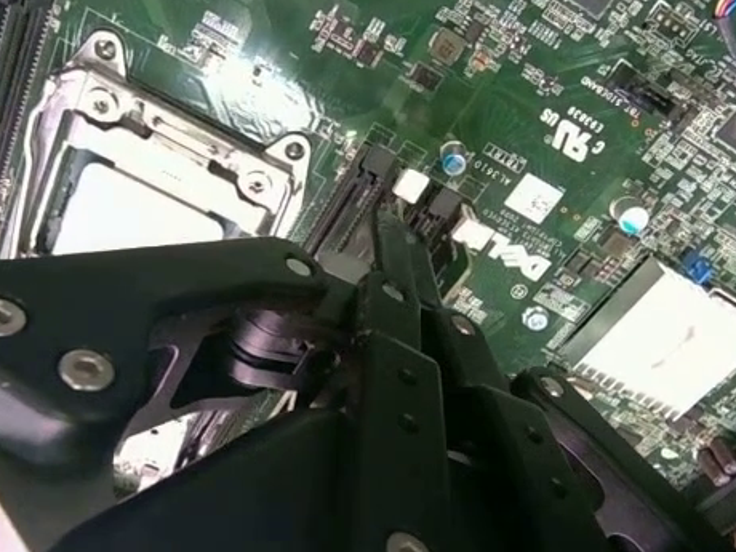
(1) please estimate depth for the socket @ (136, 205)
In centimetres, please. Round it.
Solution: 18
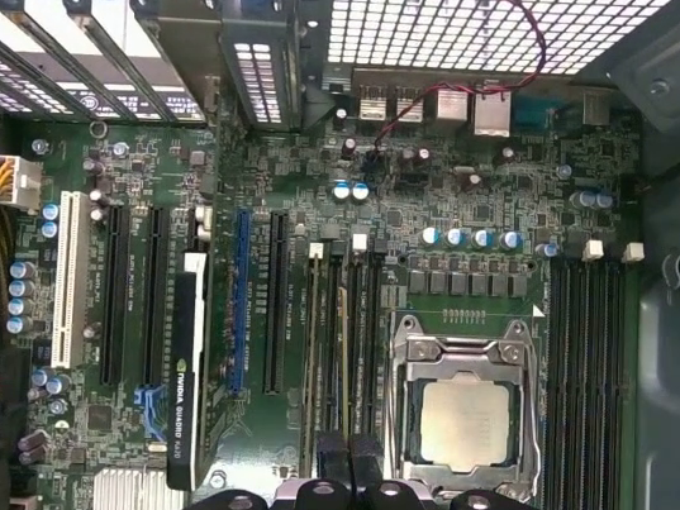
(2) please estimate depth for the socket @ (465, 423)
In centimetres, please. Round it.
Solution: 25
